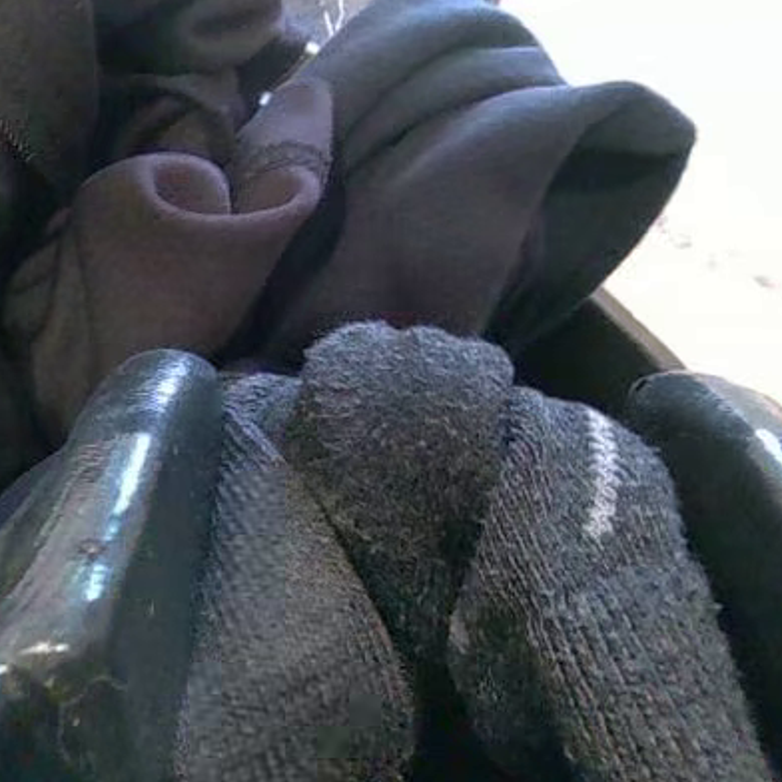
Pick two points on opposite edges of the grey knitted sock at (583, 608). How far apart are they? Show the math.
Real size ≈ 2.3 cm
Opposite edges: (450, 653), (701, 569)
Size in the image = sqrt((701 - 450)^2 + (653 - 569)^2) = 265 px
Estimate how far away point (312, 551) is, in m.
0.08
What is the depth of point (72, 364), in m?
0.14
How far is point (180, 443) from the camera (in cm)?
7.8
